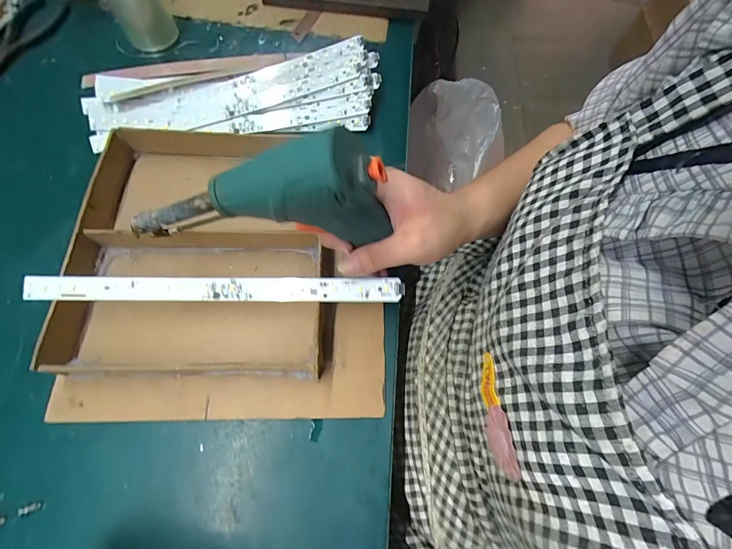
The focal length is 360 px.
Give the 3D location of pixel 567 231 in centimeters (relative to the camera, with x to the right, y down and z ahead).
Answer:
(11.2, -2.4, 19.8)

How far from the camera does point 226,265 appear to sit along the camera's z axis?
324mm

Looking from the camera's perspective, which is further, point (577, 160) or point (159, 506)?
point (159, 506)

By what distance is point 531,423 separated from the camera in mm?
192

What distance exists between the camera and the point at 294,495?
0.262m

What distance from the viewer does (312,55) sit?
0.393m

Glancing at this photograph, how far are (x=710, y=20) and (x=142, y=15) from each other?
0.510m

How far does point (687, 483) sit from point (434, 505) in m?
0.208

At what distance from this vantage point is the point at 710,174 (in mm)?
155

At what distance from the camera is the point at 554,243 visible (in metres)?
0.201

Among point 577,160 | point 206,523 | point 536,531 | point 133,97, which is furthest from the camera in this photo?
point 133,97

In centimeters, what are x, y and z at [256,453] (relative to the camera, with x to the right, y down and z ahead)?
(-8.3, 13.6, 27.0)

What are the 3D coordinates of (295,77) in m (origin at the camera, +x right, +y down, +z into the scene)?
(-0.077, -0.215, 0.389)

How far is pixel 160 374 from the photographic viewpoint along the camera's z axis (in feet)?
0.934

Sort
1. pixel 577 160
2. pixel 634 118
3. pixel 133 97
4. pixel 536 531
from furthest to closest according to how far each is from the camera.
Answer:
pixel 133 97, pixel 577 160, pixel 634 118, pixel 536 531

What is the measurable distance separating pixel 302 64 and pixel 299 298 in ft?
0.905

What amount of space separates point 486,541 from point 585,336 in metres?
0.202

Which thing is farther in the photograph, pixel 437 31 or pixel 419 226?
pixel 437 31

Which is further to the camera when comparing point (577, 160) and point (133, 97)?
point (133, 97)

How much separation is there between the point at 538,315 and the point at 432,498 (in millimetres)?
190

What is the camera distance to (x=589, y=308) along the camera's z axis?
16.9 cm

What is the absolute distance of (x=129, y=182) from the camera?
357 millimetres

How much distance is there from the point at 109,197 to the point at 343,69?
0.879 feet
